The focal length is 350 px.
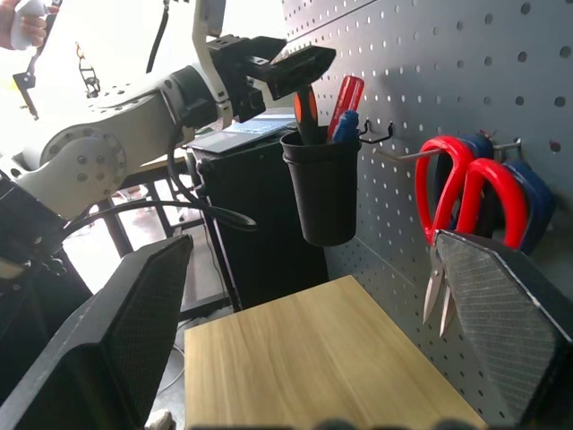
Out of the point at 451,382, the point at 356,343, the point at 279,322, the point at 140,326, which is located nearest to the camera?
the point at 140,326

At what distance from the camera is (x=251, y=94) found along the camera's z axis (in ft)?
0.92

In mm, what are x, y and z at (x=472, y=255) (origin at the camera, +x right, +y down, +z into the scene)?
(47, 10, 87)

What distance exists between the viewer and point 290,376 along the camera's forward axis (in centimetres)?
43.3

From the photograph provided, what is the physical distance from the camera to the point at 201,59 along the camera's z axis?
0.820 feet

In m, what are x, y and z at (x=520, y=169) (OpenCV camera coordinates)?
(0.140, -0.027, 0.204)

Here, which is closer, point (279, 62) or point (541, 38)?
point (541, 38)

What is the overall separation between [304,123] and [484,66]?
15.9 centimetres

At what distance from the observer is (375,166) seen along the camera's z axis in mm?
395

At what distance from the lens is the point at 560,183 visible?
0.19 metres

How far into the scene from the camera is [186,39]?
0.25 metres

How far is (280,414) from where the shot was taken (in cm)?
38.7

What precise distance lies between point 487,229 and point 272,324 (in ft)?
1.21

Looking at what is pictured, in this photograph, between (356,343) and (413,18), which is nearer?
(413,18)

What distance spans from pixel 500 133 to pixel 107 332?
0.790 feet

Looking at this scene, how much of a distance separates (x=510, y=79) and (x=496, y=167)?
0.172 ft

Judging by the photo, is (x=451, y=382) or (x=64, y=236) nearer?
(x=64, y=236)

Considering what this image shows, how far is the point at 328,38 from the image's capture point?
0.42m

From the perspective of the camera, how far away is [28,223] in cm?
22.8

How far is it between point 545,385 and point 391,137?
30.7 centimetres

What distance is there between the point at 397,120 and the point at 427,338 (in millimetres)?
244

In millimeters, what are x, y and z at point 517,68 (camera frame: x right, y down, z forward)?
(134, -83, 198)

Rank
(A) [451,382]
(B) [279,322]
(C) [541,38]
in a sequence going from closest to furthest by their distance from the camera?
(C) [541,38] < (A) [451,382] < (B) [279,322]
